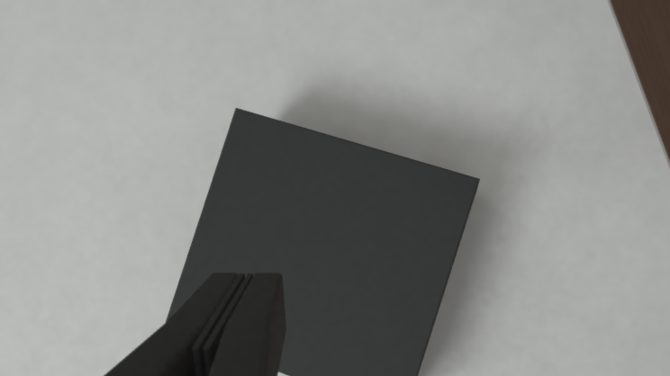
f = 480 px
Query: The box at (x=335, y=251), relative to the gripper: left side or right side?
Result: Right
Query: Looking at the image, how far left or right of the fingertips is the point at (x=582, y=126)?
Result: Right by 128mm
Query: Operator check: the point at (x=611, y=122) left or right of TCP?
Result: Right
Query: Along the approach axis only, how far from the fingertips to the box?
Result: ~88mm
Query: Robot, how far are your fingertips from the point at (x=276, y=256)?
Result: ~97mm
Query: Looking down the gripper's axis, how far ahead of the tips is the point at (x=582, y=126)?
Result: ~134mm
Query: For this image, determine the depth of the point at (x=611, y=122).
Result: ~232mm
